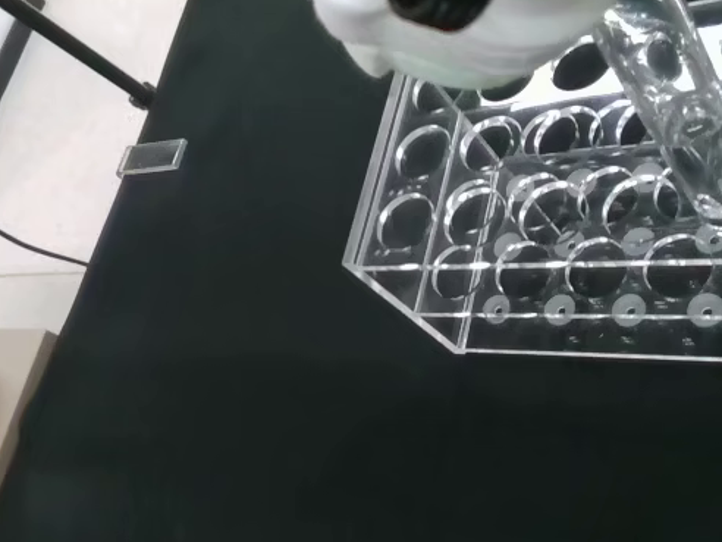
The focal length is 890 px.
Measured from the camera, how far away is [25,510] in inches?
16.42

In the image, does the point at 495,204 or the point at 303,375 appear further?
the point at 303,375

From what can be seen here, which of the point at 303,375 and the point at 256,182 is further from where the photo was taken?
the point at 256,182

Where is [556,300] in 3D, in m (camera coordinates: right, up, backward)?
(0.067, -0.010, -0.305)

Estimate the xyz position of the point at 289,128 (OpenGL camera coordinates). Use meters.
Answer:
(-0.034, 0.069, -0.433)

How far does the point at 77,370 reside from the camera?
0.440m

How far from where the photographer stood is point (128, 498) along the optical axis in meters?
0.384

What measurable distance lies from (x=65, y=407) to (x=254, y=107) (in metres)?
0.172

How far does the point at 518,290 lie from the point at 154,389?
7.04 inches

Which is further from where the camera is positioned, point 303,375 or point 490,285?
point 303,375

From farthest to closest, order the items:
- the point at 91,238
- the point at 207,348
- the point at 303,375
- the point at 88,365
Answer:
1. the point at 91,238
2. the point at 88,365
3. the point at 207,348
4. the point at 303,375

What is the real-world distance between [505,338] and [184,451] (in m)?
0.150

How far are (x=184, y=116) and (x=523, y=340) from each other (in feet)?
0.837

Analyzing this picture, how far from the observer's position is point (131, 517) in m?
0.379

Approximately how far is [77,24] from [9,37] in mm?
222

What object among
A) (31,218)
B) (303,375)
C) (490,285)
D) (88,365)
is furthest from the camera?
(31,218)

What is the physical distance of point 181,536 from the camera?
359 mm

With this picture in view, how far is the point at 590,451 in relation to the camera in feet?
0.924

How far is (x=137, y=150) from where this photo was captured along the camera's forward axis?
0.495 m

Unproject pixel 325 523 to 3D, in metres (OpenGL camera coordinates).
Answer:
(-0.013, -0.091, -0.325)

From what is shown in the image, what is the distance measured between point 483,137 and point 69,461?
0.241m

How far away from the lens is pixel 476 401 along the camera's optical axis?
0.312 meters

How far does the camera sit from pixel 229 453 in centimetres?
36.5
